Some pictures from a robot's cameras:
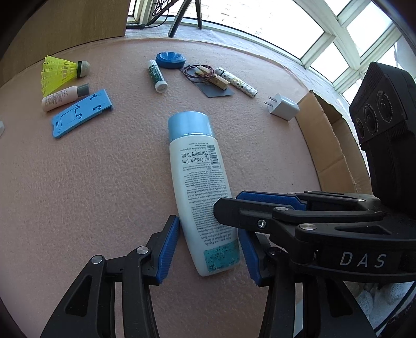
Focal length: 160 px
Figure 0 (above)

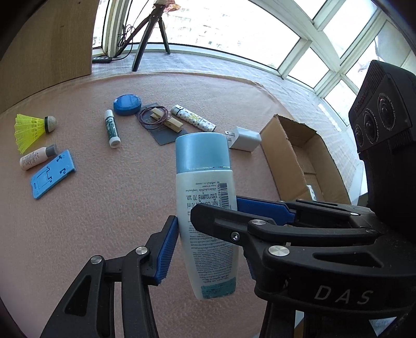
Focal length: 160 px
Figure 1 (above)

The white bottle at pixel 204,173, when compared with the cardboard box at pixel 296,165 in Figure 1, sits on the left.
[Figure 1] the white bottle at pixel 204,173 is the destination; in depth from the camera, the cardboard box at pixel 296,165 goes closer
